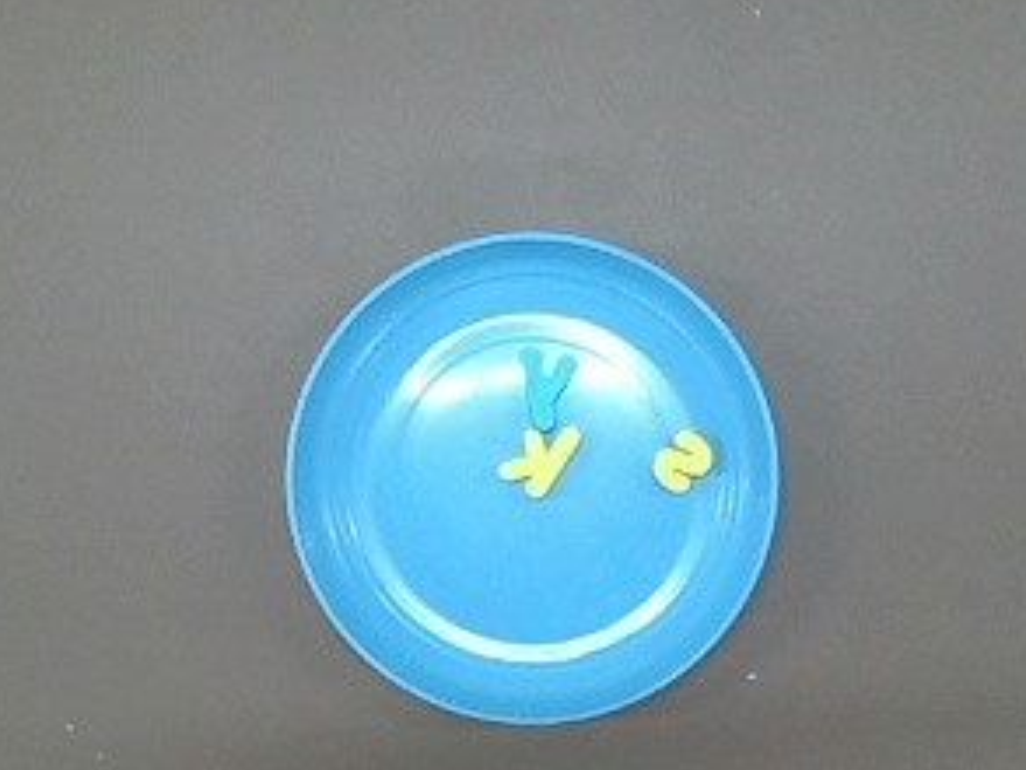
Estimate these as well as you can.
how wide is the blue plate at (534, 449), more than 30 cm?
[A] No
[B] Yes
[A]
